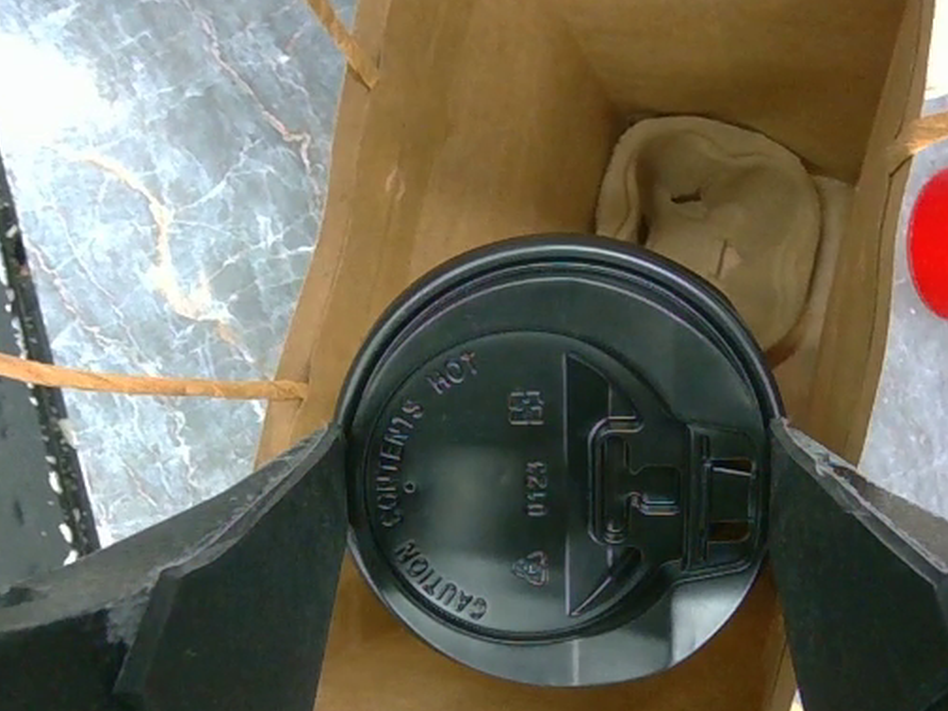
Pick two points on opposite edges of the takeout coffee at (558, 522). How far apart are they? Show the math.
Actual span: about 8.1 cm
Edge pixels: (558, 238), (558, 685)
Span in pixels = 685 - 238 = 447 px
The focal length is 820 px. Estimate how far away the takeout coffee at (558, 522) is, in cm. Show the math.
Depth = focal length * actual span / span in pixels = 820 * 8.1 / 447 = 14.9 cm
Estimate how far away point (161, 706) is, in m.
0.08
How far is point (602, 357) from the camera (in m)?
0.14
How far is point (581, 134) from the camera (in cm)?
31.0
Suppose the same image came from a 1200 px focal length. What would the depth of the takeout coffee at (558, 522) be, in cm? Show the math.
Depth = focal length * actual span / span in pixels = 1200 * 8.1 / 447 = 21.7 cm
